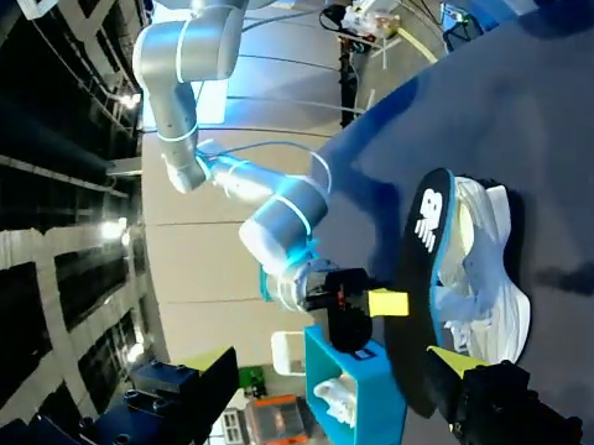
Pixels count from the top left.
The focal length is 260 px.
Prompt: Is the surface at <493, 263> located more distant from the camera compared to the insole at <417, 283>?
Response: yes

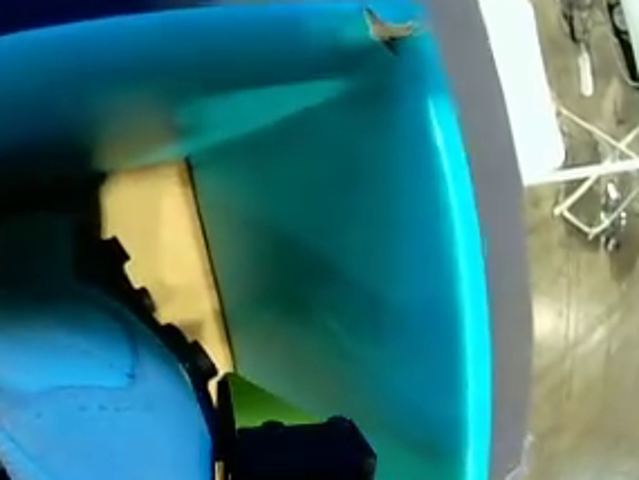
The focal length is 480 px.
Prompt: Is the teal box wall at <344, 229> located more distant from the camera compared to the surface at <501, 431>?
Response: no

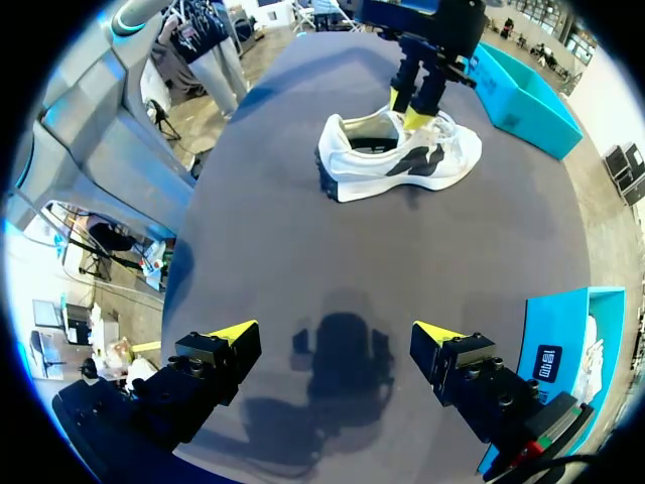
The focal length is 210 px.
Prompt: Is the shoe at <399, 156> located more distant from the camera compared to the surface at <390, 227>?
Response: no

